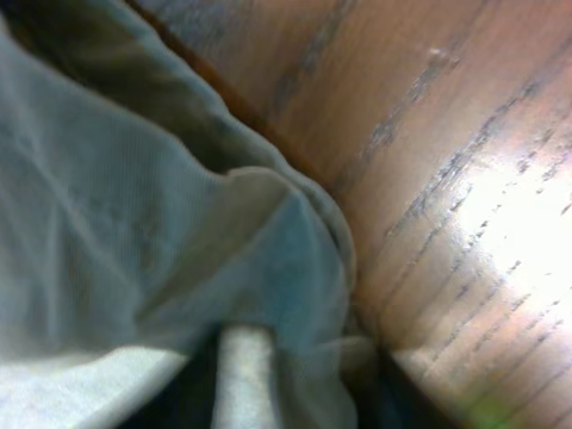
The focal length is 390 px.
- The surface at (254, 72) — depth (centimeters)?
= 7.4
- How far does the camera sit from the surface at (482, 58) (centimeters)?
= 6.8
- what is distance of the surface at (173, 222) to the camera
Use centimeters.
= 7.7
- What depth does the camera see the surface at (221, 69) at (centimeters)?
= 7.4
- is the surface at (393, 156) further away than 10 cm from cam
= no
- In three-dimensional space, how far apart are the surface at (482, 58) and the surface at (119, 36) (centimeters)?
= 6.5
